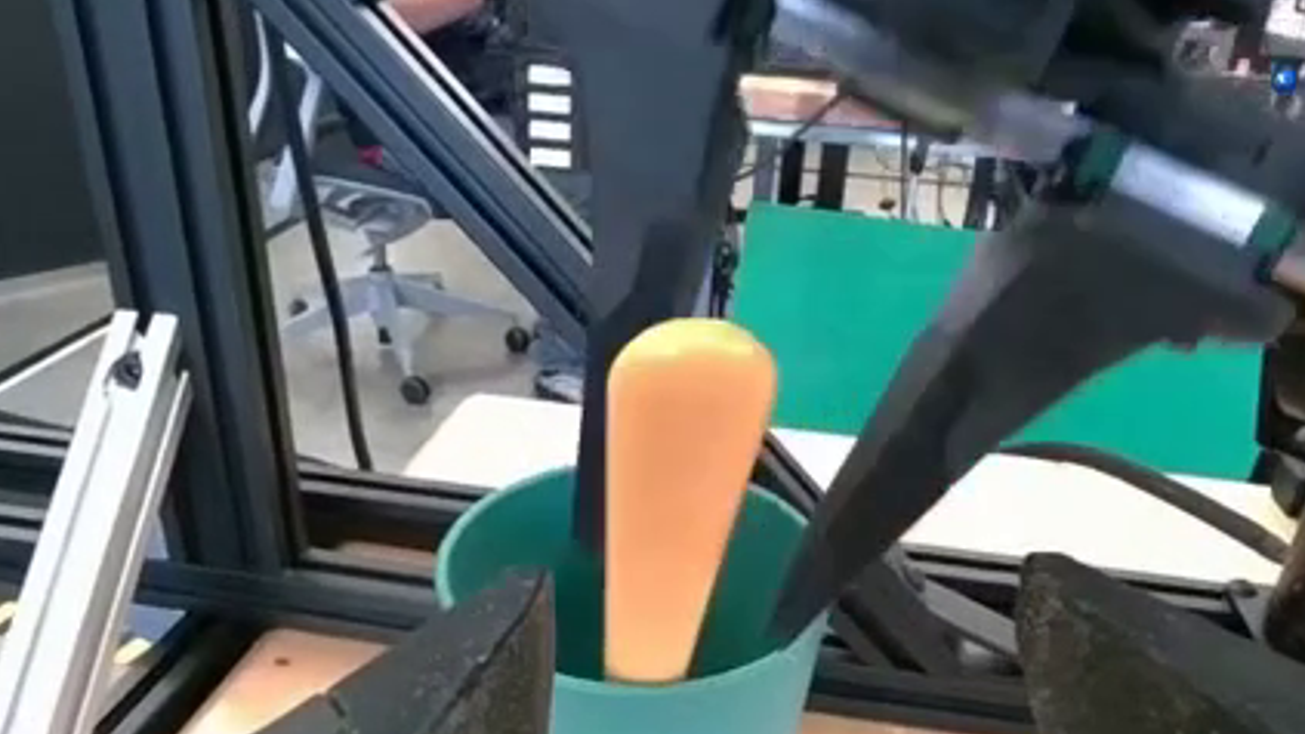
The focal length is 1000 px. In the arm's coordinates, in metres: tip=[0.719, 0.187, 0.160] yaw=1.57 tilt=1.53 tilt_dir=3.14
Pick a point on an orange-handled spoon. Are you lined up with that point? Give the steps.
Orange-handled spoon: pixel (680, 485)
Where the gripper would land, going straight down: below the image
Gap right in the image: about -0.010 m
Gap up in the image: about 0.027 m
Image right, in the arm's axes = (cos(yaw), sin(yaw)) = (cos(1.57), sin(1.57)) = (0.001, 1.000)
Image up, in the arm's axes = (-sin(yaw), cos(yaw)) = (-1.000, 0.001)
Move = gap right * image right + gap up * image up = -0.010 * (0.001, 1.000) + 0.027 * (-1.000, 0.001) = (-0.027, -0.010) m
New position = tip + move = (0.719, 0.187) + (-0.027, -0.010) = (0.692, 0.177) m
Length of the move = sqrt((-0.027)^2 + (-0.010)^2) = 0.029 m
Lined up (within 0.02 m)? 0.029 >= 0.02, so no
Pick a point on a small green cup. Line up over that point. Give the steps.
Small green cup: pixel (630, 732)
Where the gripper would land, going straight down: below the image
Gap right in the image: about -0.016 m
Gap up in the image: about 0.050 m
Image right, in the arm's axes = (cos(yaw), sin(yaw)) = (cos(1.57), sin(1.57)) = (0.001, 1.000)
Image up, in the arm's axes = (-sin(yaw), cos(yaw)) = (-1.000, 0.001)
Move = gap right * image right + gap up * image up = -0.016 * (0.001, 1.000) + 0.050 * (-1.000, 0.001) = (-0.050, -0.016) m
New position = tip + move = (0.719, 0.187) + (-0.050, -0.016) = (0.669, 0.171) m
Length of the move = sqrt((-0.050)^2 + (-0.016)^2) = 0.052 m
Lined up already (within 0.02 m)? 0.052 >= 0.02, so no
